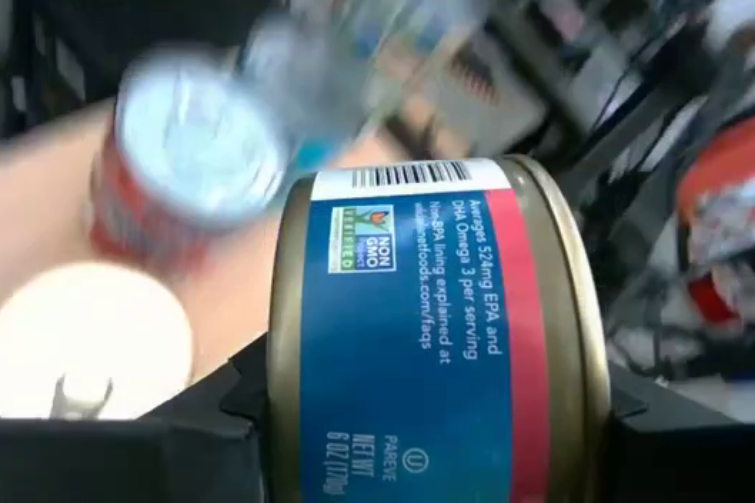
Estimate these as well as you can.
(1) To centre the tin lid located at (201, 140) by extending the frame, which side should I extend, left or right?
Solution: left
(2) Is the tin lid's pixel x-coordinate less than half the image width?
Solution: yes
